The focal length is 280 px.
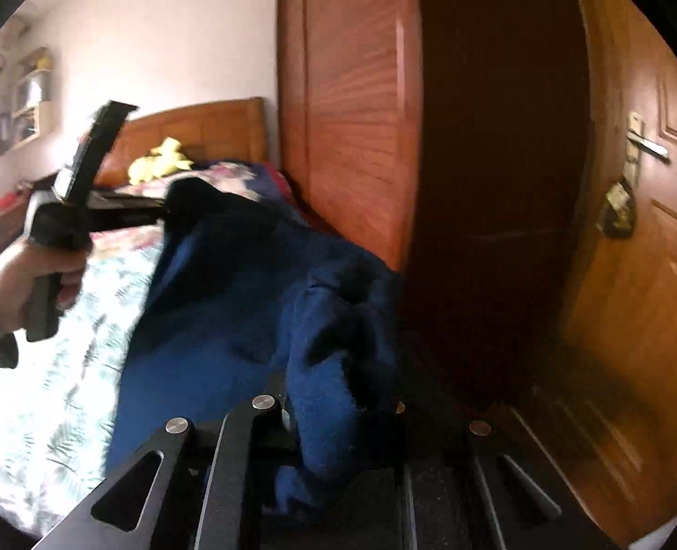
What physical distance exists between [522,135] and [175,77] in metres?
2.127

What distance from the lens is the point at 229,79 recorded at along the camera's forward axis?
154.7 centimetres

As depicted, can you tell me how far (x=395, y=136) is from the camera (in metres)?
0.408

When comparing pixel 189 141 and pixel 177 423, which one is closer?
pixel 177 423

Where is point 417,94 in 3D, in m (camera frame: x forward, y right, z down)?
(0.299, 0.104, -0.230)

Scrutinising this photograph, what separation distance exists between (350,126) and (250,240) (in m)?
0.447

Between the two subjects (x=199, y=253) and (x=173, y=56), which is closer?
(x=199, y=253)

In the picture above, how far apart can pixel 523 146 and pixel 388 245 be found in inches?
12.22

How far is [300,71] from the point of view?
0.876 m

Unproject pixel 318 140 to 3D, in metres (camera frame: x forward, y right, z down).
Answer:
(0.815, -0.059, -0.420)

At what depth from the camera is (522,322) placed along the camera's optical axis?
629mm

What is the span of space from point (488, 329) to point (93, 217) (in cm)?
69.5

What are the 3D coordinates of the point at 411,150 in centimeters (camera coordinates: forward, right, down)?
(34.3, 9.8, -16.4)

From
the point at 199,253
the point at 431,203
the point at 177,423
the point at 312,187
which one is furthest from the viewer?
the point at 312,187

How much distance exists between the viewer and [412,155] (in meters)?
0.345

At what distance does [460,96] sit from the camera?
0.302 meters

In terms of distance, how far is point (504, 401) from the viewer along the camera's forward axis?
0.813 metres

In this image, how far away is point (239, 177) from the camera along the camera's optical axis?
1.426 meters

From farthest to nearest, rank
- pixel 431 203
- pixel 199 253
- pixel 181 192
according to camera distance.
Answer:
pixel 431 203, pixel 181 192, pixel 199 253

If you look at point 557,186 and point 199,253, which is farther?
point 557,186

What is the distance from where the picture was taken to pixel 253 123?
170.0 cm

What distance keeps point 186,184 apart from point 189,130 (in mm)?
1787

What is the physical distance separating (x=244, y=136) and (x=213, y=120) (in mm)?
253
